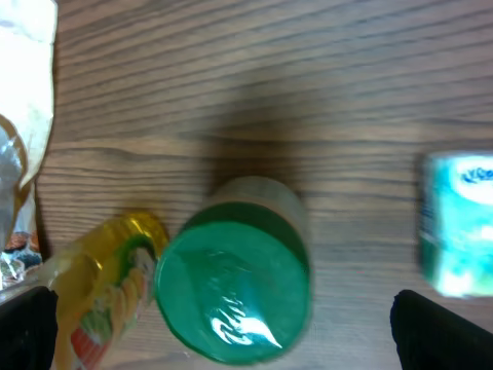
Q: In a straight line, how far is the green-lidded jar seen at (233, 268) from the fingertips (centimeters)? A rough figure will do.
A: The fingertips are 3 cm from the green-lidded jar seen at (233, 268).
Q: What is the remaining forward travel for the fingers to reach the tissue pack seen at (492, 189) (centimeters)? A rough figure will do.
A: Something like 7 cm.
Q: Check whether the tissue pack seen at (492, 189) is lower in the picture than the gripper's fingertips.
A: No.
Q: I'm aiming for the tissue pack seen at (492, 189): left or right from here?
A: That's right.
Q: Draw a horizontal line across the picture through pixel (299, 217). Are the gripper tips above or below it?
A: The gripper tips appear below pixel (299, 217) in the picture.
